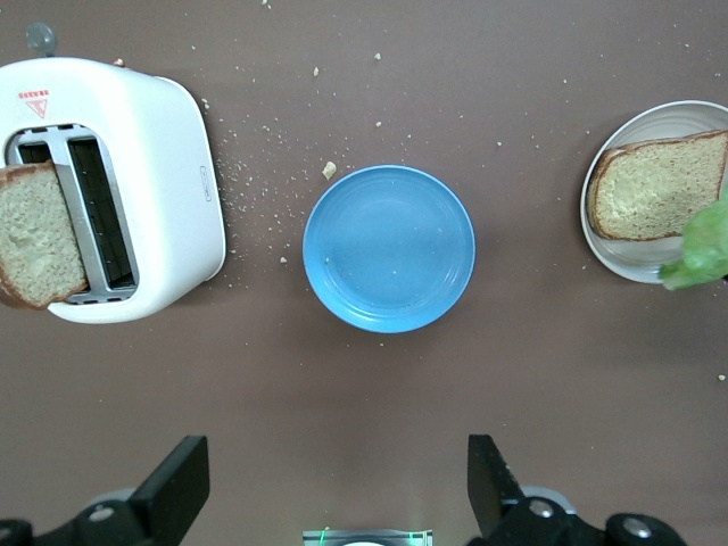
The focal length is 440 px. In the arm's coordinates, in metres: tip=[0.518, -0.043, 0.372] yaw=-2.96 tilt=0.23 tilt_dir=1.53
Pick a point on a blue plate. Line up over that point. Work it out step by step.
Blue plate: at (388, 238)
Where the gripper would land: (374, 232)
Error right in the image ≈ 0.016 m
Error up in the image ≈ -0.007 m
Image right, in the arm's axes = (cos(yaw), sin(yaw)) = (cos(-2.96), sin(-2.96)) = (-0.984, -0.181)
Image up, in the arm's axes = (-sin(yaw), cos(yaw)) = (0.181, -0.984)
Move = error right * image right + error up * image up = 0.016 * (-0.984, -0.181) + (-0.007) * (0.181, -0.984) = (-0.017, 0.004) m
Target = tip + move = (0.518, -0.043) + (-0.017, 0.004) = (0.501, -0.039) m
Distance to move = sqrt((-0.017)^2 + 0.004^2) = 0.017 m
Lined up already (within 0.02 m)? 0.017 < 0.02, so yes
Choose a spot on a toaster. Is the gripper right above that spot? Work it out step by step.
Toaster: at (122, 135)
Where the gripper would land: (374, 232)
Error right in the image ≈ -0.195 m
Error up in the image ≈ 0.114 m
Image right, in the arm's axes = (cos(yaw), sin(yaw)) = (cos(-2.96), sin(-2.96)) = (-0.984, -0.181)
Image up, in the arm's axes = (-sin(yaw), cos(yaw)) = (0.181, -0.984)
Move = error right * image right + error up * image up = -0.195 * (-0.984, -0.181) + 0.114 * (0.181, -0.984) = (0.213, -0.077) m
Target = tip + move = (0.518, -0.043) + (0.213, -0.077) = (0.731, -0.120) m
Distance to move = sqrt(0.213^2 + (-0.077)^2) = 0.226 m
Lined up (within 0.02 m)? 0.226 >= 0.02, so no
